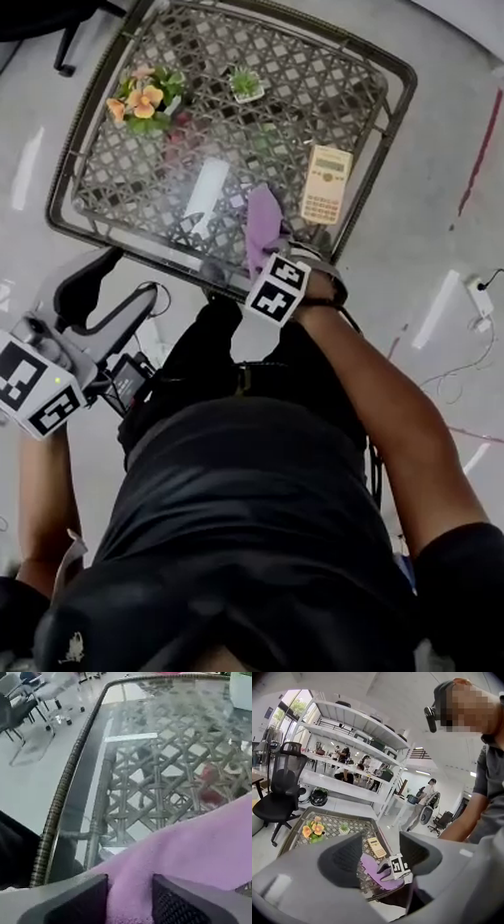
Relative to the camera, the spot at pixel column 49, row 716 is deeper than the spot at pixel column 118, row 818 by 168.2cm.
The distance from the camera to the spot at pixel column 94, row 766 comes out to 19.7cm.
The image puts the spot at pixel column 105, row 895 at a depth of 9.3cm.
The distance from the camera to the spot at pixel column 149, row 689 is 30.9cm.
